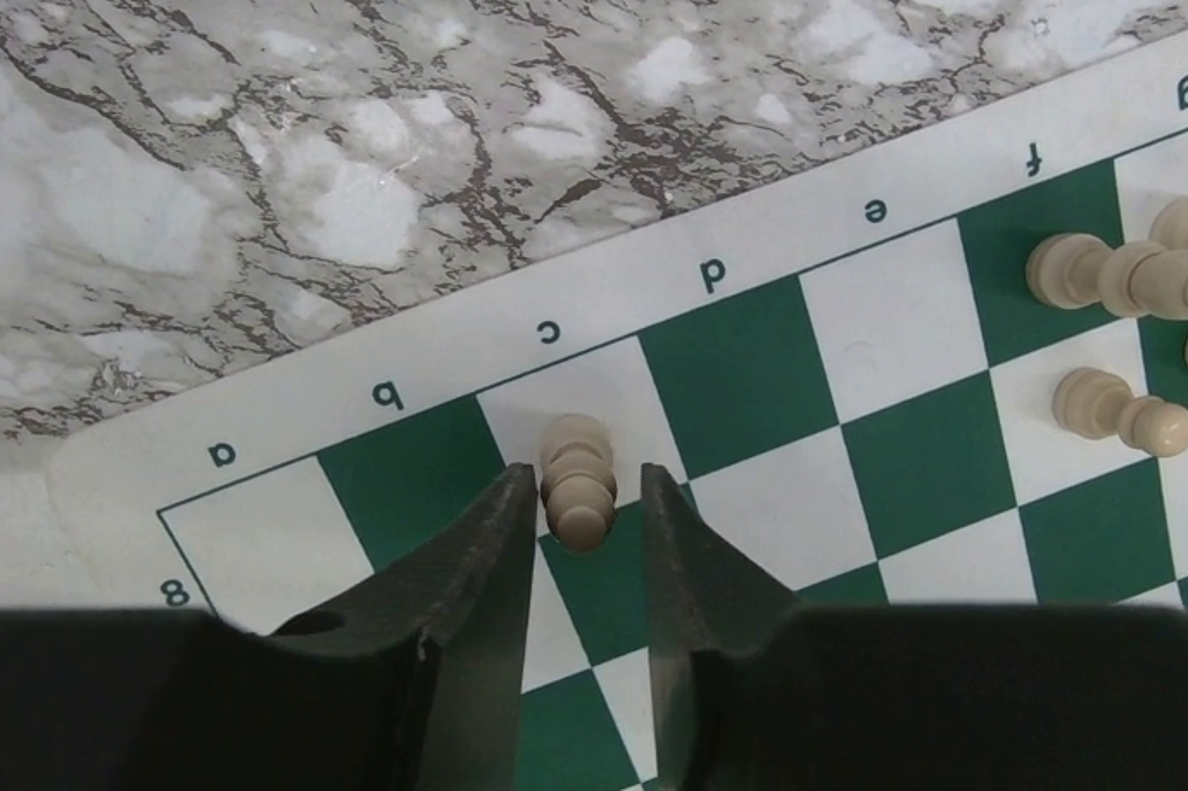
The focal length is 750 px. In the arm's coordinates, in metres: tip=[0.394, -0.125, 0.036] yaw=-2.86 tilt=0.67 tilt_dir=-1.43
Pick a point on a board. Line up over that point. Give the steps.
Board: at (807, 342)
Spot straight below the gripper: (586, 480)
Gap right in the image ≈ 0.051 m
Gap up in the image ≈ 0.024 m
Image right, in the arm's axes = (cos(yaw), sin(yaw)) = (cos(-2.86), sin(-2.86)) = (-0.961, -0.278)
Image up, in the arm's axes = (-sin(yaw), cos(yaw)) = (0.278, -0.961)
Move = gap right · image right + gap up · image up = 0.051 · (-0.961, -0.278) + 0.024 · (0.278, -0.961) = (-0.042, -0.037) m
New position = tip + move = (0.394, -0.125) + (-0.042, -0.037) = (0.352, -0.162) m
Length of the move = √((-0.042)² + (-0.037)²) = 0.056 m
Lined up to begin with (within 0.02 m)? 0.056 ≥ 0.02, so no
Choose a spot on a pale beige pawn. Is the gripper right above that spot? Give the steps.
Pale beige pawn: at (1102, 410)
Spot straight below the gripper: (586, 480)
Gap right in the image ≈ 0.115 m
Gap up in the image ≈ 0.010 m
Image right, in the arm's axes = (cos(yaw), sin(yaw)) = (cos(-2.86), sin(-2.86)) = (-0.961, -0.278)
Image up, in the arm's axes = (-sin(yaw), cos(yaw)) = (0.278, -0.961)
Move = gap right · image right + gap up · image up = 0.115 · (-0.961, -0.278) + 0.010 · (0.278, -0.961) = (-0.108, -0.042) m
New position = tip + move = (0.394, -0.125) + (-0.108, -0.042) = (0.286, -0.167) m
Length of the move = √((-0.108)² + (-0.042)²) = 0.116 m
Lined up (within 0.02 m)? 0.116 ≥ 0.02, so no
